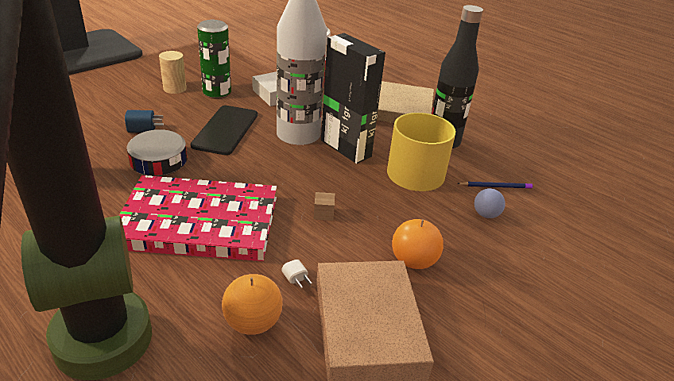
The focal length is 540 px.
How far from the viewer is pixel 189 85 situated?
41.26 inches

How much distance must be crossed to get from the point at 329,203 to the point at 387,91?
1.233 feet

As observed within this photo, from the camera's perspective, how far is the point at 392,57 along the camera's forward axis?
48.30 inches

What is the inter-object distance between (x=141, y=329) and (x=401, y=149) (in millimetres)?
435

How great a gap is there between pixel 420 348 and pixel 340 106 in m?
0.42

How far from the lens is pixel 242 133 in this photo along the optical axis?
0.91 meters

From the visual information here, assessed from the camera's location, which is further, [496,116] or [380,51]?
[496,116]

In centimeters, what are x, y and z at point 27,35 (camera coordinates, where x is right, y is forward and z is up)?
(-19.6, 34.3, 9.8)

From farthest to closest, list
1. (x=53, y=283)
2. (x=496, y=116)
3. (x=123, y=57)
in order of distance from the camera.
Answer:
(x=123, y=57) > (x=496, y=116) > (x=53, y=283)

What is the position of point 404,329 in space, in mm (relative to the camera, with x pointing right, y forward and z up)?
(71, 569, -146)

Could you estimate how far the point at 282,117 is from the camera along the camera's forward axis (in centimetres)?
88.6

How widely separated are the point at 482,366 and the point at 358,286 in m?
0.16

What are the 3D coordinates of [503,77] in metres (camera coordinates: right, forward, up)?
(0.364, 1.183, 0.247)

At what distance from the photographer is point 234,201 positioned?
0.74 metres

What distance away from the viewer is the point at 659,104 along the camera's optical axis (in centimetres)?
113.1

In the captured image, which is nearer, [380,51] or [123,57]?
[380,51]

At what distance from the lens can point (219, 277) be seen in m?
0.66

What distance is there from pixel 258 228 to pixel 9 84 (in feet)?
1.60

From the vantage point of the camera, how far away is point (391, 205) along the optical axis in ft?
2.60

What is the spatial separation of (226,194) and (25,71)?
1.341 feet

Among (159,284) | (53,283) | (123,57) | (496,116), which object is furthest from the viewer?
(123,57)

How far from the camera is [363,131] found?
0.84 metres
